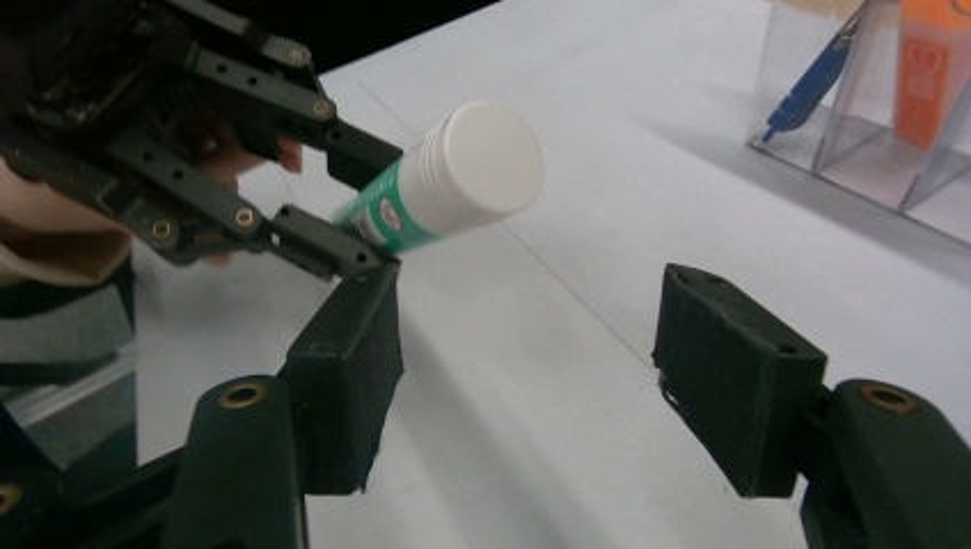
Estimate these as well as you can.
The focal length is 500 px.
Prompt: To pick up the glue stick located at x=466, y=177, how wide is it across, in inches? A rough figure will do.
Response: 1

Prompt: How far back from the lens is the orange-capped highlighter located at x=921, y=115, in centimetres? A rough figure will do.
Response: 19

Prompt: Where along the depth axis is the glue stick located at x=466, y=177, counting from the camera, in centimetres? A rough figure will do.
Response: 11

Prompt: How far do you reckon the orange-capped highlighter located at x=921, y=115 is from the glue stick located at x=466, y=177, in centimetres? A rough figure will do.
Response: 20

